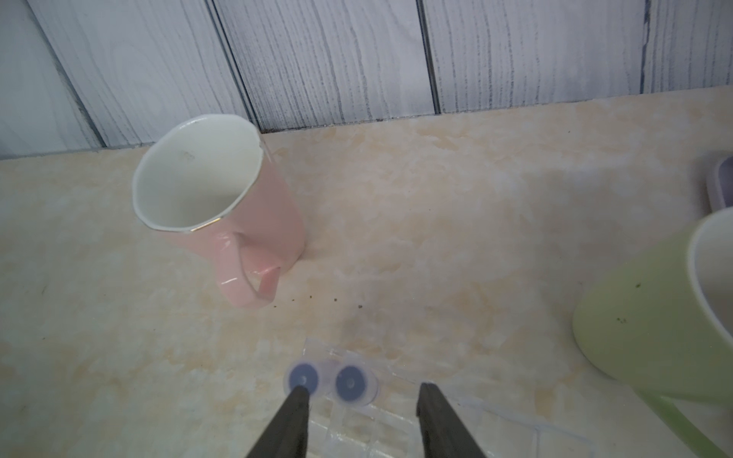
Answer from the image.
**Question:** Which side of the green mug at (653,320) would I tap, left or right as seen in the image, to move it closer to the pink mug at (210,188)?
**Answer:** right

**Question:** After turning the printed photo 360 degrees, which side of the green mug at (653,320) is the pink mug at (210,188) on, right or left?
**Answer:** left

